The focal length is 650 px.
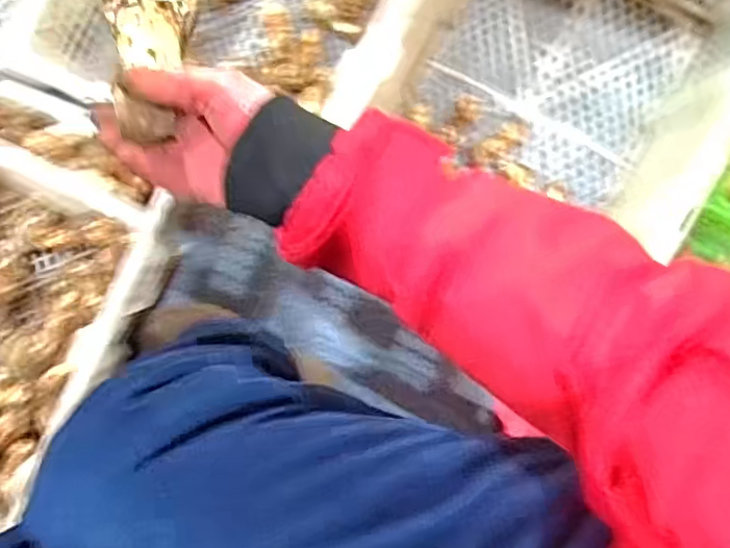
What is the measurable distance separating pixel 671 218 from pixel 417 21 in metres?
0.327

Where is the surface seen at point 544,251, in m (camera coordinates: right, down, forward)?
(0.089, -0.011, 0.326)

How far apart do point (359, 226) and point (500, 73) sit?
53.8cm

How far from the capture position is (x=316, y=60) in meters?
0.783

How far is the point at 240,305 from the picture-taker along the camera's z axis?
2.639 ft

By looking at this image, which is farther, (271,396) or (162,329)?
(162,329)

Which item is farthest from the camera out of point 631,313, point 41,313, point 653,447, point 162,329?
point 162,329

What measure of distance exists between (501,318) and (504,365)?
0.029 m

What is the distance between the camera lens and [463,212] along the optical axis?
0.333 metres

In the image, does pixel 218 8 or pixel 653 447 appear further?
pixel 218 8

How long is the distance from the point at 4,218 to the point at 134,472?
46.3cm

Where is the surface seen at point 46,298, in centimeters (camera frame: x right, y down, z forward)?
(-32.7, 2.5, 64.9)

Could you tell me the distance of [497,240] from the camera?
0.330 meters

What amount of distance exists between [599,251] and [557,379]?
0.068 m

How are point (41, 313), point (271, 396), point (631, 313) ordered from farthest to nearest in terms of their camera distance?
1. point (41, 313)
2. point (271, 396)
3. point (631, 313)

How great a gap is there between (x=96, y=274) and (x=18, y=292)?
10.4cm

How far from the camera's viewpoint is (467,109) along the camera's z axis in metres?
0.793

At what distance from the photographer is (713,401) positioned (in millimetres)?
249

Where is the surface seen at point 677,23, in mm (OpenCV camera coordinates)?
(384, -308, 813)

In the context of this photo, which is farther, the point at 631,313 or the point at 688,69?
the point at 688,69

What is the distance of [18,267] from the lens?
2.074 feet

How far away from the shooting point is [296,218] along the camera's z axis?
34.8cm

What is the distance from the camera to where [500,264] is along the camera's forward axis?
0.332 meters
